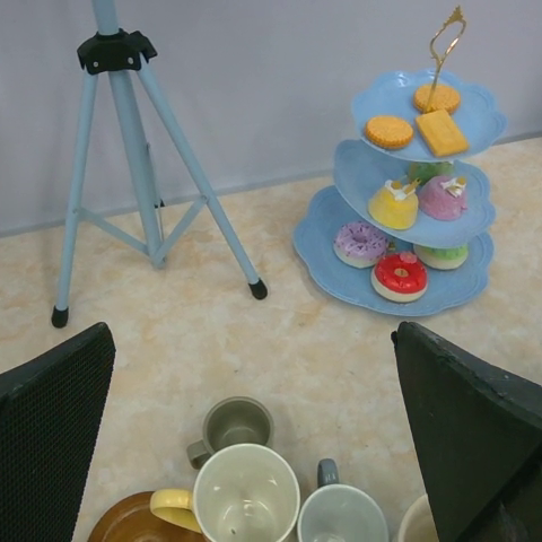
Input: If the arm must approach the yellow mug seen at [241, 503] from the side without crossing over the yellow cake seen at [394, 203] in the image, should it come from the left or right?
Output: left
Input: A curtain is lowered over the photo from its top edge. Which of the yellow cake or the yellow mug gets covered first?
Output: the yellow cake
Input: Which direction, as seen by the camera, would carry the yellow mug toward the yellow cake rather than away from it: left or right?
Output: right
